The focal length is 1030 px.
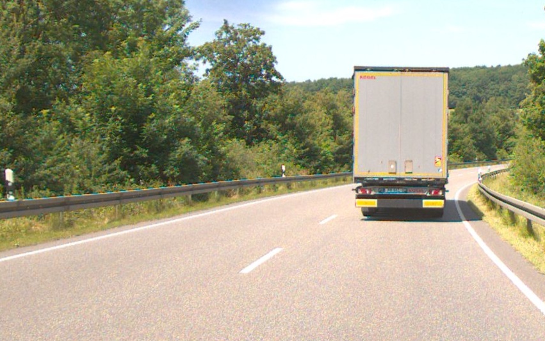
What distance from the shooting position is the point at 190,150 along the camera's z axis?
39.5 meters

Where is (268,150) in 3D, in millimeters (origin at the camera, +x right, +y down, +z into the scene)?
(-236, -1269, 72209)

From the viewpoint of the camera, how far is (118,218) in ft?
86.2

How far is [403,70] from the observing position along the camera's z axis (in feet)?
86.7

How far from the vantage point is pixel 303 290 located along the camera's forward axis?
41.8 ft

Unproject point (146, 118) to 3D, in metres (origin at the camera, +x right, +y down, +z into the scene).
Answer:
(-4.63, -1.85, 39.58)

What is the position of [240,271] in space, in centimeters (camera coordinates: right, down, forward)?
(-45, 136, 1485)

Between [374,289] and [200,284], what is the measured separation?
87.3 inches

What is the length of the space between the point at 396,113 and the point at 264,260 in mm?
10925

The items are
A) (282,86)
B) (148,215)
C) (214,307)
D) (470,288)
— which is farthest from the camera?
(282,86)

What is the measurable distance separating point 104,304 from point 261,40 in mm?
64724

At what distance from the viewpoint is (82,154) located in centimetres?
3633

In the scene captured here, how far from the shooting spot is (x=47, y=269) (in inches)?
595

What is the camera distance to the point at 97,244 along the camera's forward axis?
64.1 feet

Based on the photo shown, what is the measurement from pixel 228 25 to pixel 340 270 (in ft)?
200

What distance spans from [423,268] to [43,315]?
659 cm

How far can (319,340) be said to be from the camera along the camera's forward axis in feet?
29.8

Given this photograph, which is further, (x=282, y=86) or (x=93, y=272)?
(x=282, y=86)

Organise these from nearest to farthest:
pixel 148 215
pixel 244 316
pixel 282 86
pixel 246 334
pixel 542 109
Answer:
pixel 246 334 → pixel 244 316 → pixel 148 215 → pixel 542 109 → pixel 282 86

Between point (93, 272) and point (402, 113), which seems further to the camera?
point (402, 113)

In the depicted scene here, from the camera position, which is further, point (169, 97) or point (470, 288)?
point (169, 97)

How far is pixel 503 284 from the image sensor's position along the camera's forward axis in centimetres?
1328

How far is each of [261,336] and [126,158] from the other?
30.4 m
